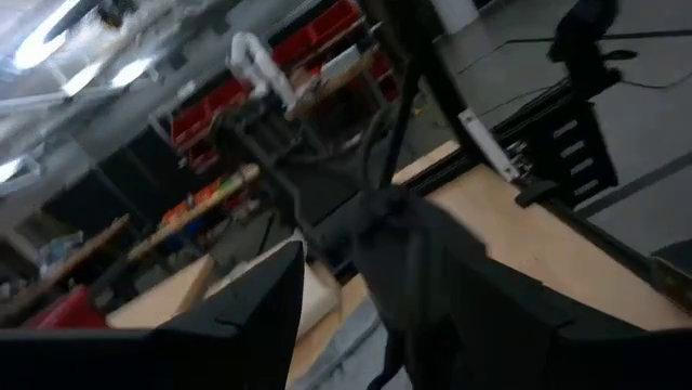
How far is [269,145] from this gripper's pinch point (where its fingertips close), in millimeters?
268

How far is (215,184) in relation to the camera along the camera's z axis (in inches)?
120.05

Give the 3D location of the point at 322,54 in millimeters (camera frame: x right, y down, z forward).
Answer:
(-272, -1516, 3701)

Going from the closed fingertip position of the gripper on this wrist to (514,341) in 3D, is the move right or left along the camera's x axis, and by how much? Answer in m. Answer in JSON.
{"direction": "right", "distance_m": 0.024}

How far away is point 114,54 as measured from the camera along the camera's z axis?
3850mm

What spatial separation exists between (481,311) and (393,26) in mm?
626

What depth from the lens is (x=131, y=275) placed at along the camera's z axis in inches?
136.91

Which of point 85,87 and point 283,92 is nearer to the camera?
point 283,92

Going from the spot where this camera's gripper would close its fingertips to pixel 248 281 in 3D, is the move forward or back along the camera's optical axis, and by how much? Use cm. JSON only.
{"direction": "back", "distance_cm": 3.4}

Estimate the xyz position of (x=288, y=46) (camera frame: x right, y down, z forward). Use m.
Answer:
(-0.630, -1.585, 3.645)

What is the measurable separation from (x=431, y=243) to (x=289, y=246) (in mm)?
100

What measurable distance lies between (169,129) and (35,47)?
1262 mm

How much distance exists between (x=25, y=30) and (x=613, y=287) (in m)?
4.314

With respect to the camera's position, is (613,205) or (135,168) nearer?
(613,205)

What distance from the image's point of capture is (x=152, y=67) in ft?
13.490

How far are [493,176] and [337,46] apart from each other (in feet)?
11.371

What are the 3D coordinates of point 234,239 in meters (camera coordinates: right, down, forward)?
(-1.359, 0.497, 4.158)

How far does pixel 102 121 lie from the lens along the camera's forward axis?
4.142m

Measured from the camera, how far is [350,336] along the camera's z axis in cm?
49.1

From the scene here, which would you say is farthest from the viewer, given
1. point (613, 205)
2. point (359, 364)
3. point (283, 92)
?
point (283, 92)

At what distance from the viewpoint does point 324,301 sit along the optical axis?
55.3cm

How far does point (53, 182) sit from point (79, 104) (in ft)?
3.277

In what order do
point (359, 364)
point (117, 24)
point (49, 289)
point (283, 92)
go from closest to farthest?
point (359, 364) → point (283, 92) → point (49, 289) → point (117, 24)

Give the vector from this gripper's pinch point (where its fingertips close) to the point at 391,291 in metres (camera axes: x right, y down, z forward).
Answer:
(0.011, 0.026, 0.058)

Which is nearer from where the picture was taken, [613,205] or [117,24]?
[613,205]

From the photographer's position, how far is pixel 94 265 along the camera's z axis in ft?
10.891

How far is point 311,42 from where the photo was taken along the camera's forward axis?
3.682m
